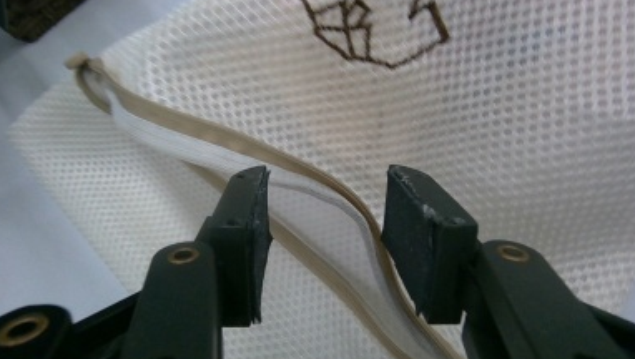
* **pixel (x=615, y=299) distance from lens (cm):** 12.4
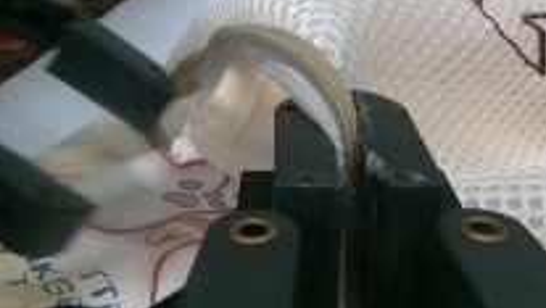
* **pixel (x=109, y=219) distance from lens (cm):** 24.8
